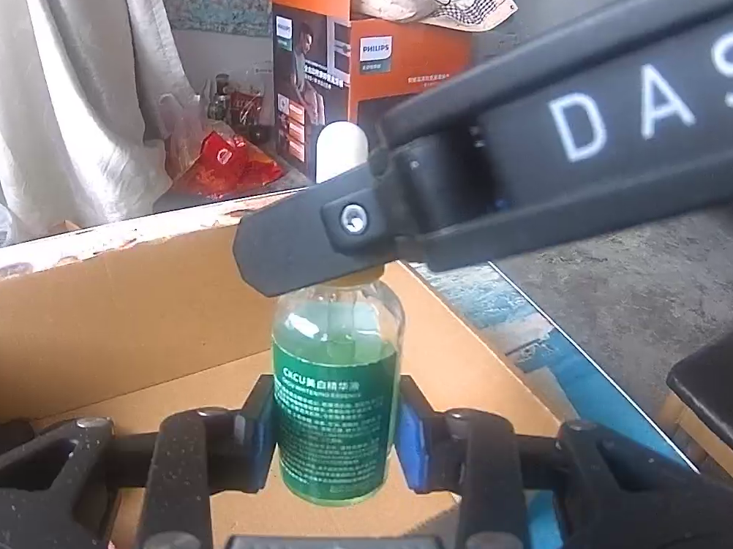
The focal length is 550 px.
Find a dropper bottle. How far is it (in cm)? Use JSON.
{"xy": [337, 405], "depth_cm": 11.6}
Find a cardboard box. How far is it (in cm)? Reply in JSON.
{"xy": [74, 317], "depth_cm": 30.9}
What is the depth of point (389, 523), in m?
0.28
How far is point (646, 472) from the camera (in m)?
0.07
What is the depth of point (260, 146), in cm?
189.3
